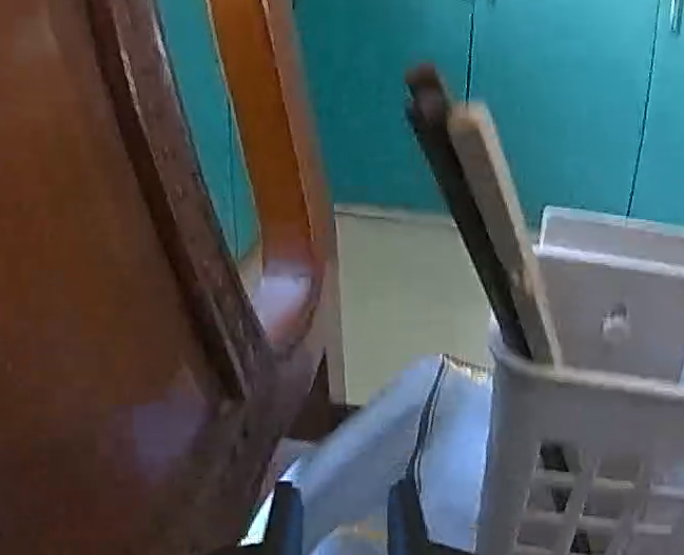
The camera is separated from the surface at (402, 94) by 1.487 meters.
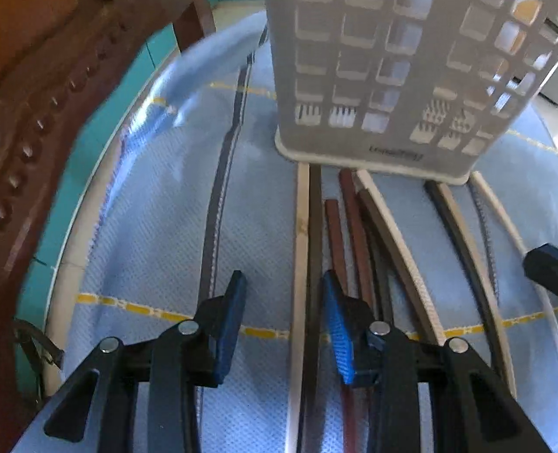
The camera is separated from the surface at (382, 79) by 0.092 meters.
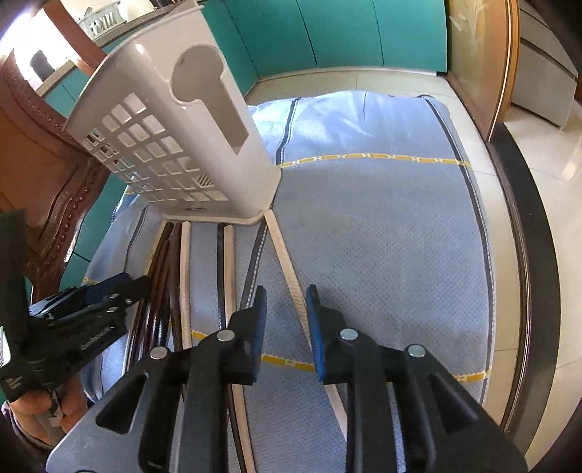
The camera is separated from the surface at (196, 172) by 0.128 meters.
